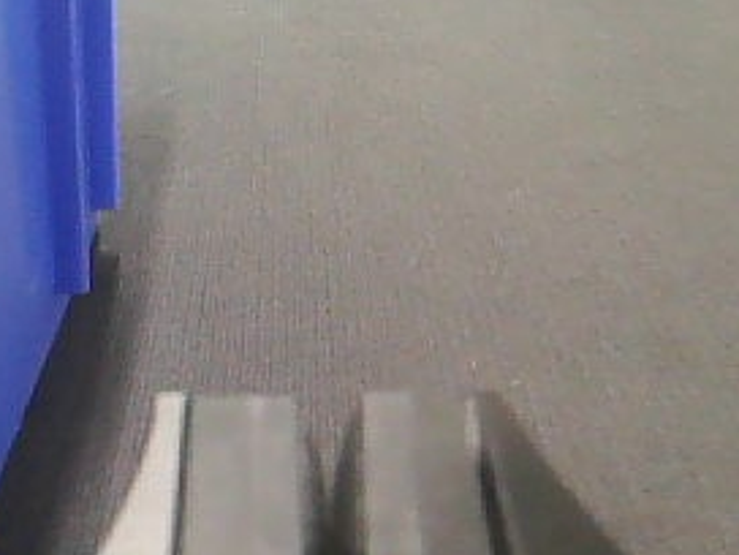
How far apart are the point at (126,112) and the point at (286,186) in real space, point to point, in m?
My estimate is 0.122 meters.
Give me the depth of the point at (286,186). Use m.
Approximately 0.559 meters.
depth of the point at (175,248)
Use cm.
The depth is 50.7 centimeters.
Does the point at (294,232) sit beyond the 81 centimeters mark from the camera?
No
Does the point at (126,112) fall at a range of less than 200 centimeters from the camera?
Yes
